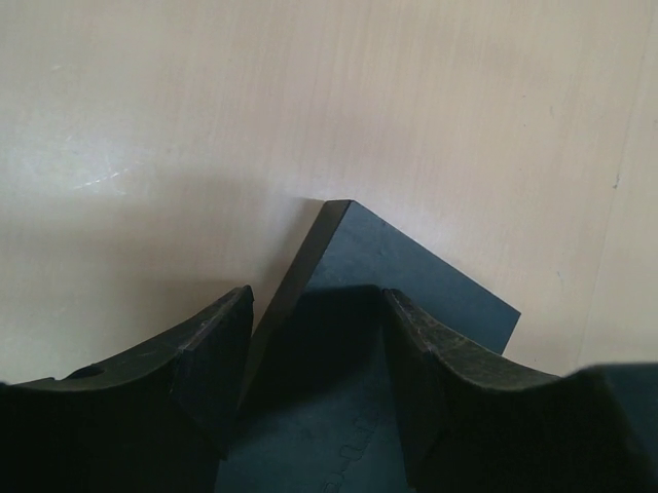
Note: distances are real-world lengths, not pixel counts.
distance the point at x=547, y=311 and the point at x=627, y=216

3.2 inches

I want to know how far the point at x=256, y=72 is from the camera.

5.9 inches

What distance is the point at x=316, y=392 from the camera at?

5.7 inches

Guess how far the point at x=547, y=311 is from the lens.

8.6 inches

